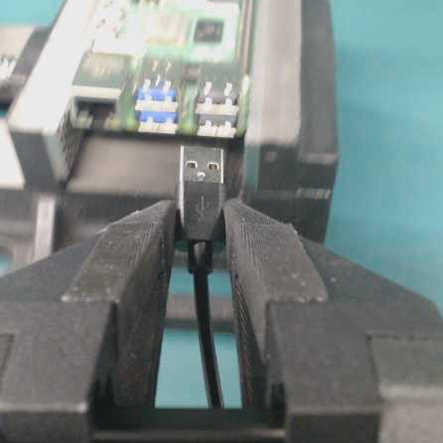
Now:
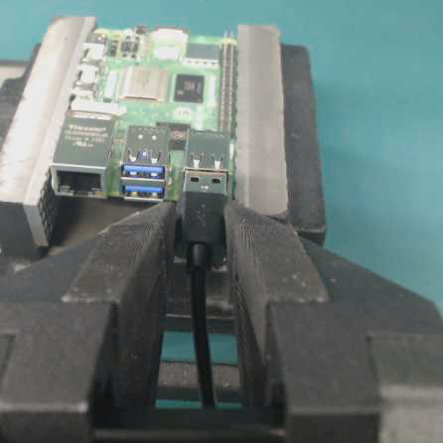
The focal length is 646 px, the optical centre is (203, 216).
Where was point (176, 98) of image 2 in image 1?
[195, 40]
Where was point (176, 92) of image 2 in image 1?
[195, 35]
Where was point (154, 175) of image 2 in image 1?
[168, 98]
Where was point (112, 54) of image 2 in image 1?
[136, 1]
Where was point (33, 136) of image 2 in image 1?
[56, 72]
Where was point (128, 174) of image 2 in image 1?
[143, 97]
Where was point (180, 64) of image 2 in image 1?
[201, 9]
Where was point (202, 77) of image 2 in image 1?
[221, 21]
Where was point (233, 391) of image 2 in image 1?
hidden
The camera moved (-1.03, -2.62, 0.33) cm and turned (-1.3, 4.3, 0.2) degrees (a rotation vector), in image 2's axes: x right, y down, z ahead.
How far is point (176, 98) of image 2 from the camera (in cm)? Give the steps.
Match in image 1: (195, 40)
Lens distortion: small
Corrected for the turn = (195, 40) rotated by (1.3, -4.3, -0.2) degrees = (146, 24)
Disparity in y = 24 − 98 = -74 px
Pixels from centre = 24 − 216 = -192 px
Depth = (focal length × move down − pixels from centre × move ahead) / disparity = (646 × (-2.62) − (-192) × 0.33) / (-74) = (-1692.52 − (-63.36)) / (-74) = -1629.16 / (-74) = 22.0 cm
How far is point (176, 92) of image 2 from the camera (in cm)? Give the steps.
Match in image 1: (195, 35)
Lens distortion: small
Corrected for the turn = (195, 35) rotated by (1.3, -4.3, -0.2) degrees = (145, 18)
Disparity in y = 18 − 92 = -74 px
Pixels from centre = 18 − 216 = -198 px
Depth = (focal length × move down − pixels from centre × move ahead) / disparity = (646 × (-2.62) − (-198) × 0.33) / (-74) = (-1692.52 − (-65.34)) / (-74) = -1627.18 / (-74) = 22.0 cm
